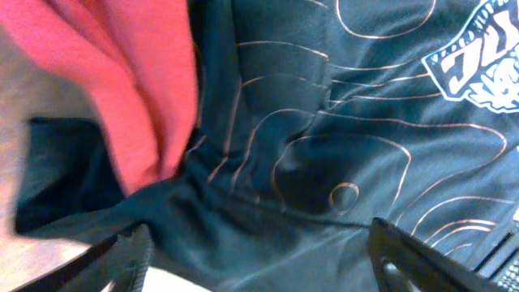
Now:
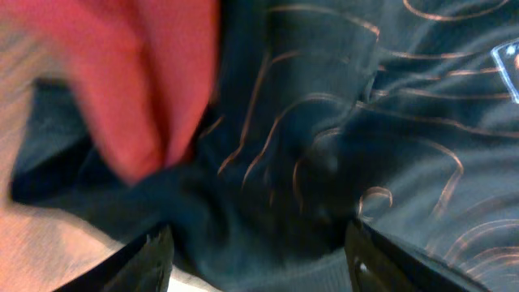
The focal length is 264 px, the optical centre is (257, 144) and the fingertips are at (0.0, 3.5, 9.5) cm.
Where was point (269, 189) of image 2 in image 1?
[253, 191]
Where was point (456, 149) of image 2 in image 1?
[404, 143]
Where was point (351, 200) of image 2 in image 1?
[323, 196]
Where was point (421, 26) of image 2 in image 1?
[363, 44]
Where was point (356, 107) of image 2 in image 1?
[318, 115]
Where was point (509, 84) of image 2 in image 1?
[438, 85]
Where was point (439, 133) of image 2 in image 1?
[389, 130]
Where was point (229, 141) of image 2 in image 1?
[214, 154]
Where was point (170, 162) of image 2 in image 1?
[164, 176]
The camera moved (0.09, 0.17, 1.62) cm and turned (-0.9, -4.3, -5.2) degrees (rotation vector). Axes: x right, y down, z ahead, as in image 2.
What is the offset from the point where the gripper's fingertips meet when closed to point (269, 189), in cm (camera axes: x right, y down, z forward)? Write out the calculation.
Match in image 1: (253, 191)
Lens distortion: small
Without the rotation = (253, 191) rotated by (0.9, 4.3, 5.2) degrees = (269, 187)
Disparity in y = 187 - 189 = -2 px, too small to triangulate
Estimated depth ~ 10.1 cm
Right of the camera = (x - centre x) * depth / focal length = (269 - 257) * 10.1 / 264 = 0.5 cm
Down from the camera = (y - centre y) * depth / focal length = (189 - 144) * 10.1 / 264 = 1.7 cm
From the fingertips = (right, down, depth) - fingertips = (0.5, 1.7, 10.1) - (0.0, 3.5, 9.5) = (0.5, -1.8, 0.6) cm
Between the fingers? maybe
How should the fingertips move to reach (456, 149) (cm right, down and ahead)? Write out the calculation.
Match in image 1: (404, 143)
Lens distortion: small
Without the rotation = (404, 143) rotated by (0.9, 4.3, 5.2) degrees = (431, 154)
Disparity in x = 431 - 456 = -25 px
Pixels from centre = 431 - 257 = 174 px
Depth = (focal length * move right - pixels from centre * move ahead) / disparity = (264 * 0.09 - 174 * 1.62) / (-25) = (23.76 - 281.88) / (-25) = -258.12 / (-25) = 10.3 cm
Right of the camera = (x - centre x) * depth / focal length = (456 - 257) * 10.3 / 264 = 7.8 cm
Down from the camera = (y - centre y) * depth / focal length = (149 - 144) * 10.3 / 264 = 0.2 cm
From the fingertips = (right, down, depth) - fingertips = (7.8, 0.2, 10.3) - (0.0, 3.5, 9.5) = (7.8, -3.3, 0.8) cm
Between the fingers? no
